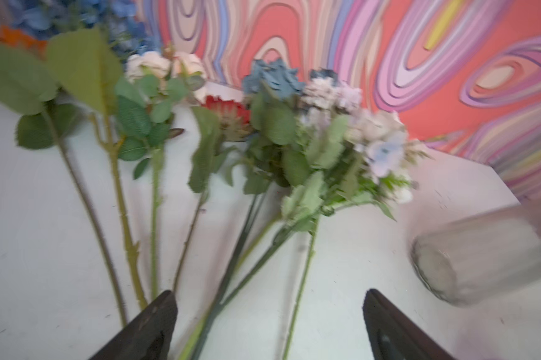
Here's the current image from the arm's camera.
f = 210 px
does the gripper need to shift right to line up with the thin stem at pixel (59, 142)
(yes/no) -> No.
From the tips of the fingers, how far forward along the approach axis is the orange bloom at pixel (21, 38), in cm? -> 24.6 cm.
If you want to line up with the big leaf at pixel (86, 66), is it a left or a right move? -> Left.
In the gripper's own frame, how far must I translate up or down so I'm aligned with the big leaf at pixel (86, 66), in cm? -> Up: 9.3 cm.
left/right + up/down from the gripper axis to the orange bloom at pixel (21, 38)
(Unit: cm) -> Left: 30.0 cm, up: 12.2 cm.
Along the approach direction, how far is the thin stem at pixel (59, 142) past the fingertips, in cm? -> 19.5 cm.
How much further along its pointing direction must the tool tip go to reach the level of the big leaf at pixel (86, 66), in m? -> 0.239 m.
